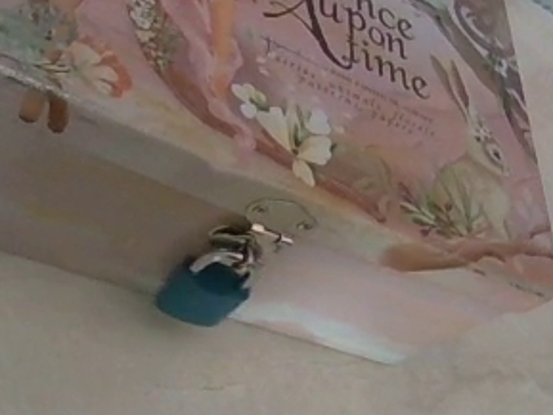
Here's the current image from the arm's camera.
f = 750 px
In camera coordinates, the spot at pixel (201, 71) has a depth of 9 inches.
The camera sees the spot at pixel (138, 276) at a depth of 10 inches.
Looking through the camera, the spot at pixel (228, 326) is about 11 inches away.
